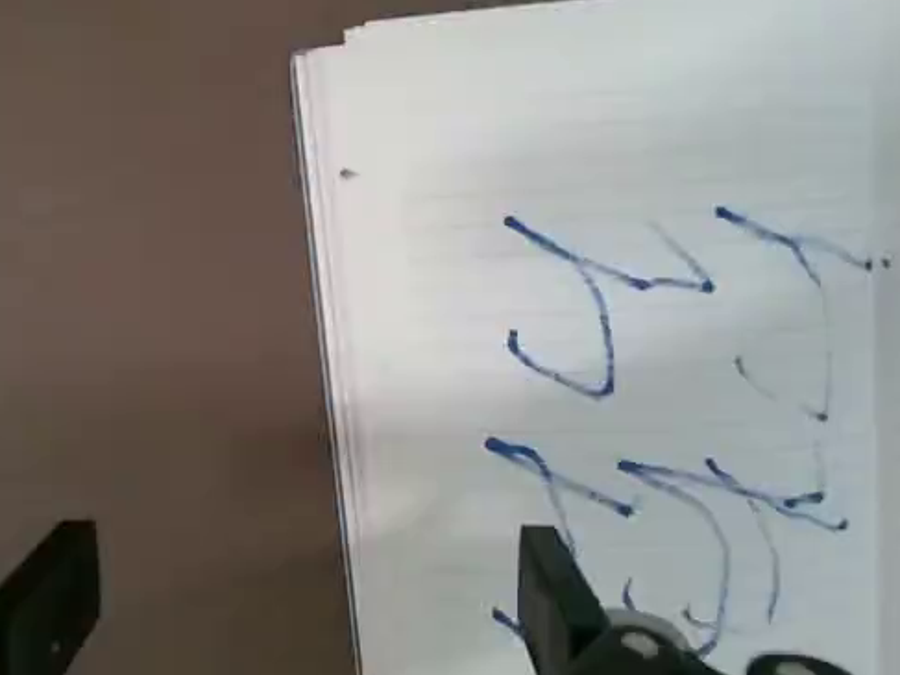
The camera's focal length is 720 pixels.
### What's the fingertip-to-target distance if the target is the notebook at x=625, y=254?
0.107 meters

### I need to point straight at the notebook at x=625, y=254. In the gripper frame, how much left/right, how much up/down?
right by 0.080 meters and up by 0.059 meters

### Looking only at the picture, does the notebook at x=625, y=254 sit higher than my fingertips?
yes

